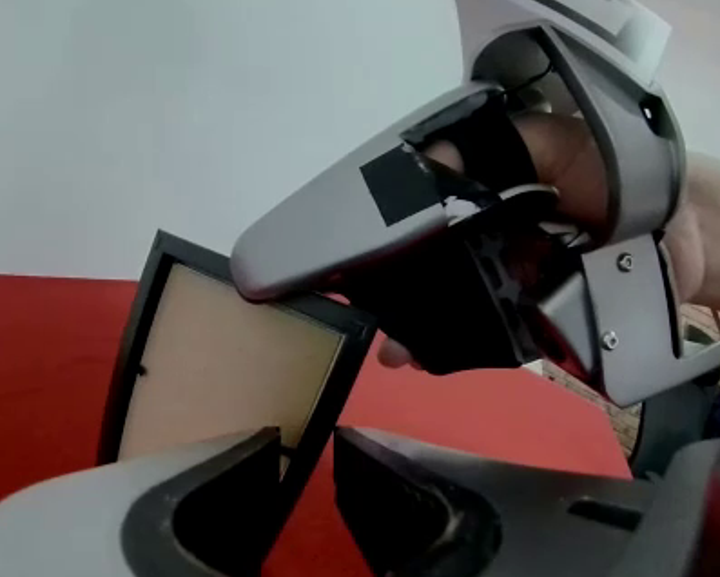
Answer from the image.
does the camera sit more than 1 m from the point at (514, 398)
No.
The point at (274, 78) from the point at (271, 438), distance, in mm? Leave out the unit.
657
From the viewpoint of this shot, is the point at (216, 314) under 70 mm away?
No.
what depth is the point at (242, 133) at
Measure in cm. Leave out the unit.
47.4
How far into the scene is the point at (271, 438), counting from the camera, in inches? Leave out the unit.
3.0
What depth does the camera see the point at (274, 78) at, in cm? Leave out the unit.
48.4
